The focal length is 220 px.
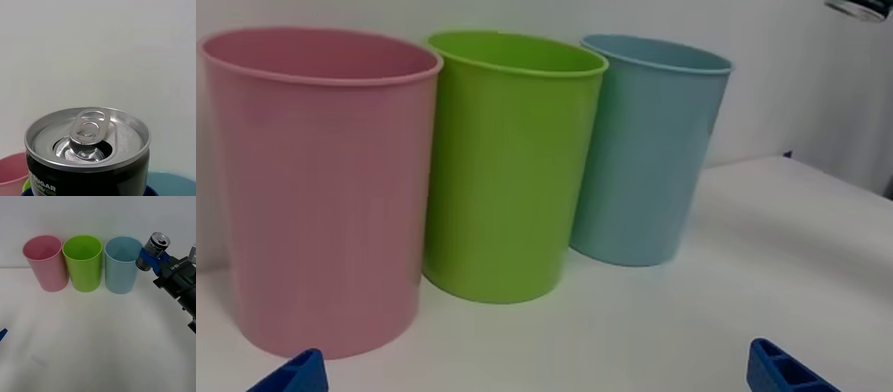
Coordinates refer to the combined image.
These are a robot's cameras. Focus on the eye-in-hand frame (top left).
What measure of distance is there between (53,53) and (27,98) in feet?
0.517

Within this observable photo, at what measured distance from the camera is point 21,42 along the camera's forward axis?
53.1cm

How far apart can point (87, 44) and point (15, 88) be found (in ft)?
0.869

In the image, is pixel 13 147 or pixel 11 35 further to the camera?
pixel 13 147

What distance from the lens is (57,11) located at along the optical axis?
17.98 inches

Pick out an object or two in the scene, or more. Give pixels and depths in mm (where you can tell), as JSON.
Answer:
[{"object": "pink bin", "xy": [5, 191], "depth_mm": 423}, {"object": "can", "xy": [87, 174]}]

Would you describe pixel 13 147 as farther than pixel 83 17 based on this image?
Yes

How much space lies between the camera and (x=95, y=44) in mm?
422

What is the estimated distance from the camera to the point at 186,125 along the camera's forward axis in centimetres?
36.0

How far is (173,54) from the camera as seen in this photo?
0.351m

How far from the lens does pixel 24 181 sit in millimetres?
426

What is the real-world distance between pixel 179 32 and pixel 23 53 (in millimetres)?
360

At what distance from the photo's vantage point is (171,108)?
0.369 meters

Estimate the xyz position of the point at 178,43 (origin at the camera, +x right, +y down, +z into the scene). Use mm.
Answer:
(123, -83, 344)

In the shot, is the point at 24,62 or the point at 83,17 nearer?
the point at 83,17

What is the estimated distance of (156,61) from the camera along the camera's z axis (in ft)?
1.203

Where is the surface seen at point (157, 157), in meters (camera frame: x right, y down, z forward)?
(0.110, 0.112, 0.401)

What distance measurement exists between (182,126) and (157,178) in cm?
9.9
